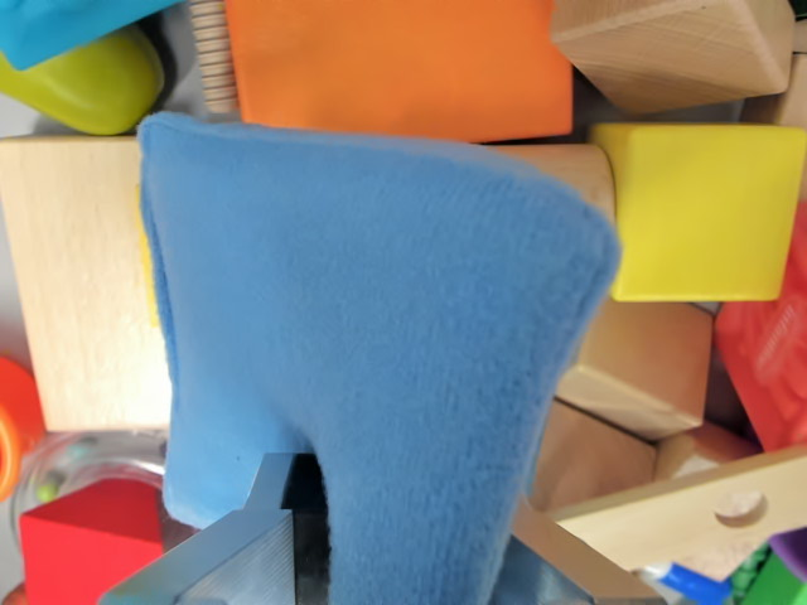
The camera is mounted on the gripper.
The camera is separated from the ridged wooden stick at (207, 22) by 0.171 m.
